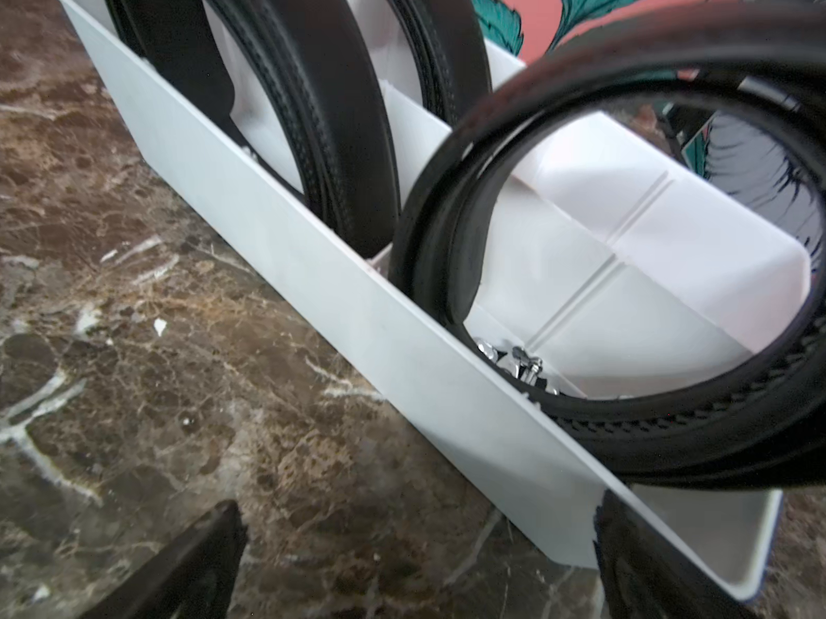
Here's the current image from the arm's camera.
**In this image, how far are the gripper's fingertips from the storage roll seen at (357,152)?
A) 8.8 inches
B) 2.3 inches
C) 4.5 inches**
C

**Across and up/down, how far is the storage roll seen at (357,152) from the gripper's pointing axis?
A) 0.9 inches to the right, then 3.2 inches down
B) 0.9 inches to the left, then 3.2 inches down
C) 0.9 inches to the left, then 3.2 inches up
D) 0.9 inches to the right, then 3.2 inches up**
C

